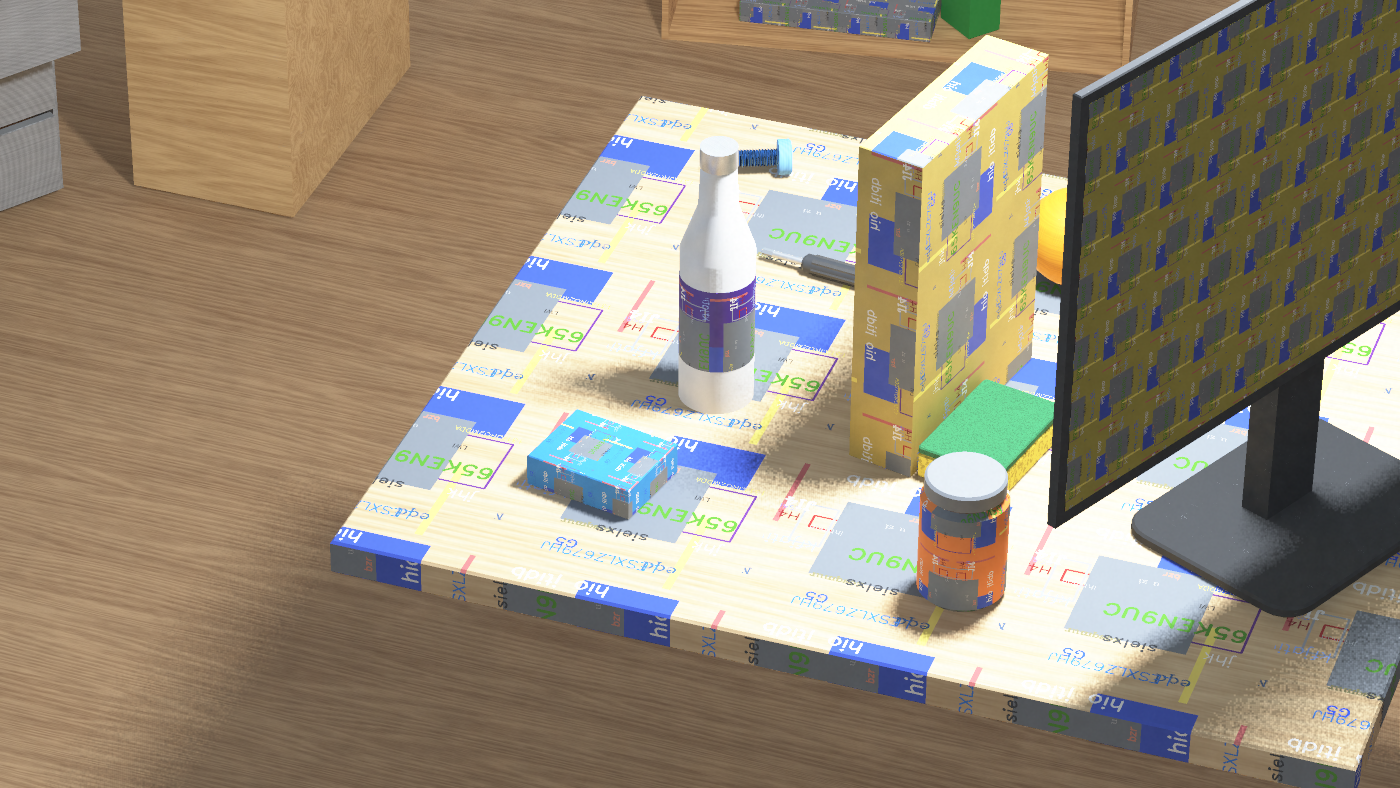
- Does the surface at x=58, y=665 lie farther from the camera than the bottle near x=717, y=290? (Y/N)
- Y
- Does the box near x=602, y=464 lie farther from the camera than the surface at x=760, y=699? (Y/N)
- N
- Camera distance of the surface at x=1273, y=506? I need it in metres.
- 3.9 m
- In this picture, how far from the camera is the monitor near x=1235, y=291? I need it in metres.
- 3.7 m
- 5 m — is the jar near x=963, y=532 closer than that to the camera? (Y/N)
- Y
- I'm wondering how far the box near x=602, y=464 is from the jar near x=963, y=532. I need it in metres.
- 0.3 m
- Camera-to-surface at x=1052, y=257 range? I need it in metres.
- 4.2 m
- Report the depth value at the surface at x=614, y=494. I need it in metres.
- 3.9 m
